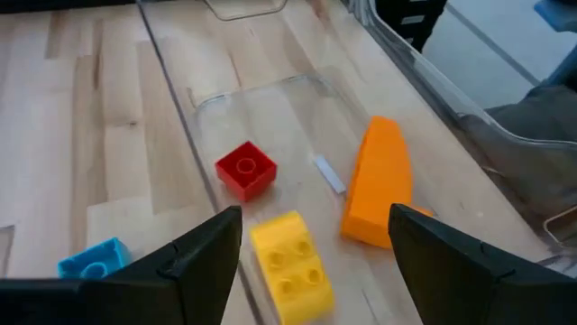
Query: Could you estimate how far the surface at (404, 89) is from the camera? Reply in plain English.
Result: The distance from the camera to the surface at (404, 89) is 30.5 cm.
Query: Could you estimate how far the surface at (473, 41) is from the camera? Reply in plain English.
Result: The distance from the camera to the surface at (473, 41) is 183.9 cm.
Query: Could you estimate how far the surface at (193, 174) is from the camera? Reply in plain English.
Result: The distance from the camera to the surface at (193, 174) is 22.9 cm.
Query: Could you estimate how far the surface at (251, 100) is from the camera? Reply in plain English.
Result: The distance from the camera to the surface at (251, 100) is 27.9 cm.
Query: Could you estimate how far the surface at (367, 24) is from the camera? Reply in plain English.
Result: The distance from the camera to the surface at (367, 24) is 36.8 cm.
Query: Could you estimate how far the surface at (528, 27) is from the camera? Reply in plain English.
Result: The distance from the camera to the surface at (528, 27) is 177.0 cm.
